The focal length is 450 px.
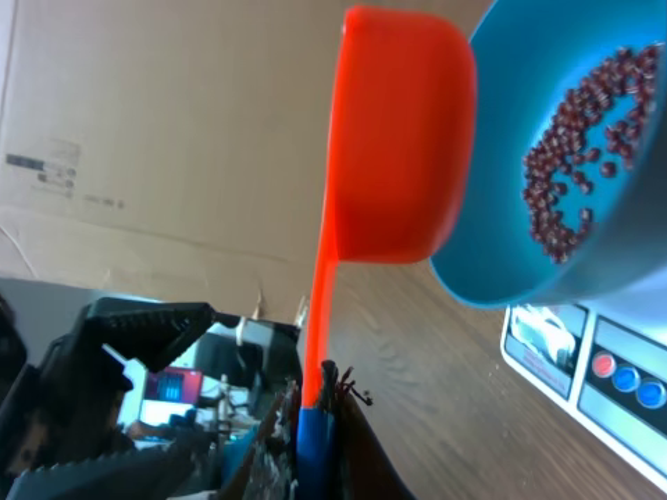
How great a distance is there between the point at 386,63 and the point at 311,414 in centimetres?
6.8

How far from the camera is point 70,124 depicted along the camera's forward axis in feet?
2.993

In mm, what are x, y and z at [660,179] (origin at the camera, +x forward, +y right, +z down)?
(145, 105, -23)

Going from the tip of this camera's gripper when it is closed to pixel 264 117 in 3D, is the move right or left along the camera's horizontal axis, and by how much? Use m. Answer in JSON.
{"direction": "left", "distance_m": 0.144}

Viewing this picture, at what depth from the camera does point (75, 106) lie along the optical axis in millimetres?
901

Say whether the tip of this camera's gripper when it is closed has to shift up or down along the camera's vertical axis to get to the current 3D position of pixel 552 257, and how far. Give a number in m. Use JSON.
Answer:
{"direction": "up", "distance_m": 0.030}

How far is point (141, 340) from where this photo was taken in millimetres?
298

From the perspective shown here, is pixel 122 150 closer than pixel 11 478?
No

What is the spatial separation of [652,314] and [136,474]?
0.249 m

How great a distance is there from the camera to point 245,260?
104.7 centimetres

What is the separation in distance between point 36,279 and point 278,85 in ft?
2.202

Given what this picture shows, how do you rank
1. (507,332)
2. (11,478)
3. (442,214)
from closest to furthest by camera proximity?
(442,214) → (11,478) → (507,332)

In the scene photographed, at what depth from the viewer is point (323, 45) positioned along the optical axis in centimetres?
90.8

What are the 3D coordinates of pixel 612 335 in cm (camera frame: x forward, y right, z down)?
(23.3, 14.3, 4.4)

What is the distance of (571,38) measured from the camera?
0.241 meters

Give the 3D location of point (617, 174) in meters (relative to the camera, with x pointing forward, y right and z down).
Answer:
(0.221, 0.139, -0.037)

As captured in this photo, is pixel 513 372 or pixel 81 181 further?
pixel 81 181

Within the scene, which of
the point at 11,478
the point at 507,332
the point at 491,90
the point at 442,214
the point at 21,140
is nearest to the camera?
the point at 442,214

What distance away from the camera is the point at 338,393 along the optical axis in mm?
88

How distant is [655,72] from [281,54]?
803mm

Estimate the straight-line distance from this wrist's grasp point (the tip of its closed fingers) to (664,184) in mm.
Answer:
133

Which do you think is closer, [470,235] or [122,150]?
[470,235]

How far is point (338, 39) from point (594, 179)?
30.96 inches

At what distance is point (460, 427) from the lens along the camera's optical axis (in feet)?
1.249

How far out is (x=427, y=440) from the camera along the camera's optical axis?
426 mm

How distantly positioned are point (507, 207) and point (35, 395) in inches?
11.82

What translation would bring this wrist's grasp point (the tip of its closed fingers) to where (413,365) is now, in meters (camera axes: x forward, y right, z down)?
(0.386, 0.086, 0.089)
